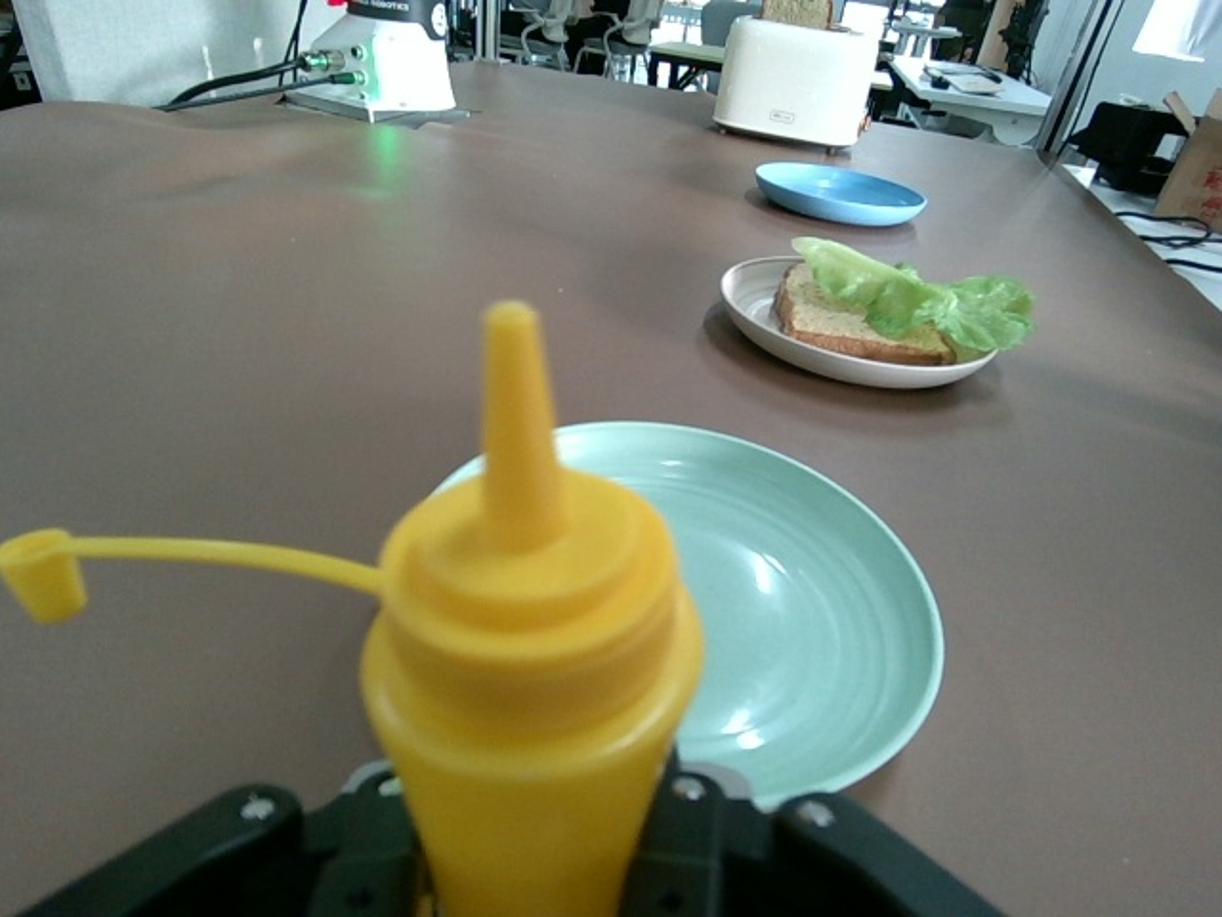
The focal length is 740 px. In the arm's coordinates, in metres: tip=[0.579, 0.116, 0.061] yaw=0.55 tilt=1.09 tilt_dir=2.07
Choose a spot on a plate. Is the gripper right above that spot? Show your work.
Plate: at (816, 606)
Spot straight below the gripper: (552, 883)
Offset right in the image ≈ 0.099 m
Offset up in the image ≈ 0.108 m
Image right, in the arm's axes = (cos(yaw), sin(yaw)) = (cos(0.55), sin(0.55)) = (0.853, 0.523)
Image up, in the arm's axes = (-sin(yaw), cos(yaw)) = (-0.523, 0.853)
Move = offset right * image right + offset up * image up = 0.099 * (0.853, 0.523) + 0.108 * (-0.523, 0.853) = (0.028, 0.144) m
Target = tip + move = (0.579, 0.116) + (0.028, 0.144) = (0.607, 0.260) m
Length of the move = sqrt(0.028^2 + 0.144^2) = 0.147 m
Lined up (within 0.02 m)? 0.147 >= 0.02, so no
